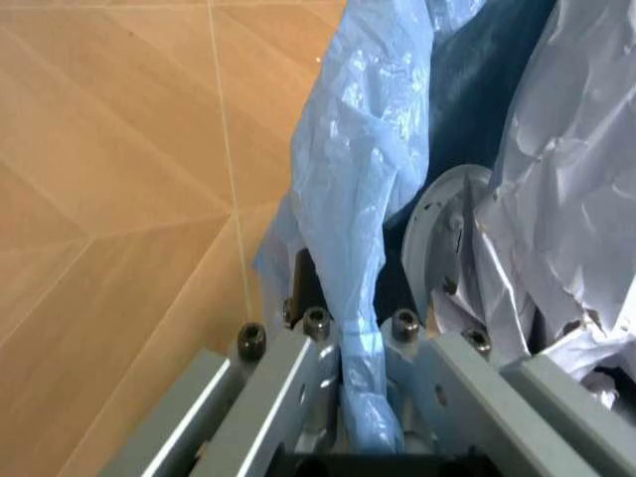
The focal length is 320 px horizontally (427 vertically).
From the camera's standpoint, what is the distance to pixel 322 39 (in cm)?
72.3

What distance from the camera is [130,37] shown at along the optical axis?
24.99 inches

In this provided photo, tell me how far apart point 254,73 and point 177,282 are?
360 mm

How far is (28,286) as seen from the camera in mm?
439

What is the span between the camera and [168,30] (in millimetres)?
658

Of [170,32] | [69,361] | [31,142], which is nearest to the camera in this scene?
[69,361]

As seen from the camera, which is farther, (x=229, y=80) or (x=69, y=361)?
(x=229, y=80)

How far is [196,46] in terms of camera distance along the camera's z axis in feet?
2.147

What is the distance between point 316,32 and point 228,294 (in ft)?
1.649

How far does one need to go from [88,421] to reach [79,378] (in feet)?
0.149

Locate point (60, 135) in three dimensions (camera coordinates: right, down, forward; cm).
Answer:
(-42.5, -13.1, 53.1)

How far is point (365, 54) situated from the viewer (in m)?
0.132

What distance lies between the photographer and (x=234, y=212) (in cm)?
53.0

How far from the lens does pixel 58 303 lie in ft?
1.435

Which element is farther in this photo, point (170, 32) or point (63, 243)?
point (170, 32)

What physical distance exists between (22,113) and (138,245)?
28.1cm

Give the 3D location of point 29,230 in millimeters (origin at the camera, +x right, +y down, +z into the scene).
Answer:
(-418, -12, 467)
